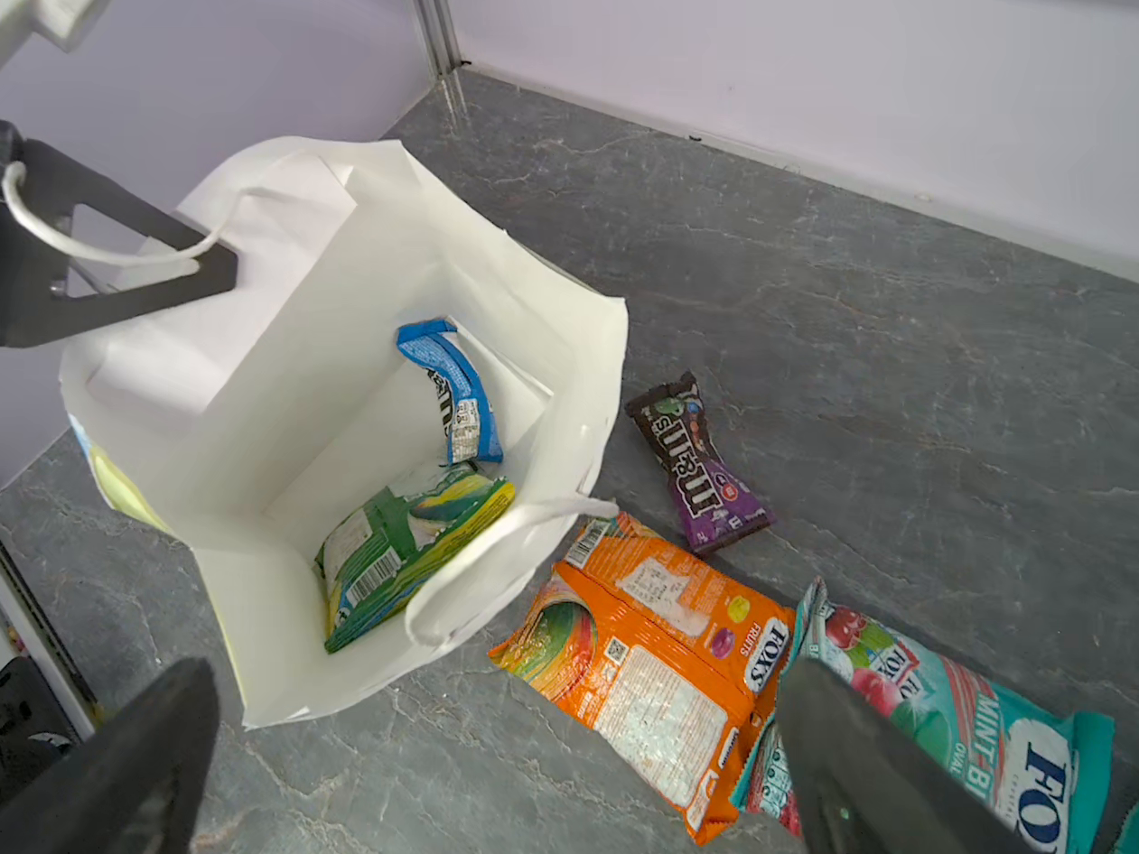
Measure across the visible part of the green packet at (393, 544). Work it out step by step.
True size ≈ 12.8 cm
Edges: (327, 606), (477, 466)
Size in the image = sqrt((477 - 327)^2 + (606 - 466)^2) = 205 px
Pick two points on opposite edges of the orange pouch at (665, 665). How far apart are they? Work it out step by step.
True size ≈ 11.7 cm
Edges: (609, 742), (728, 579)
Size in the image = sqrt((728 - 609)^2 + (742 - 579)^2) = 202 px
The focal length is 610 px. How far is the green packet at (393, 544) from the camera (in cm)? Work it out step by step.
Depth = focal length * true size / size in the image = 610 * 12.8 / 205 = 38.1 cm
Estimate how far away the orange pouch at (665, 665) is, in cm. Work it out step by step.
Depth = focal length * true size / size in the image = 610 * 11.7 / 202 = 35.3 cm
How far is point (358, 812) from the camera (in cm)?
38.0
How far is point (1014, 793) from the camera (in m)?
0.309
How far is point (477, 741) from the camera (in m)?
0.389
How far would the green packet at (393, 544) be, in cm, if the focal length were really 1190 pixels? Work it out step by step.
Depth = focal length * true size / size in the image = 1190 * 12.8 / 205 = 74.3 cm
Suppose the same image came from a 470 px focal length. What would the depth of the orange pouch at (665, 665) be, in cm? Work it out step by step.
Depth = focal length * true size / size in the image = 470 * 11.7 / 202 = 27.2 cm
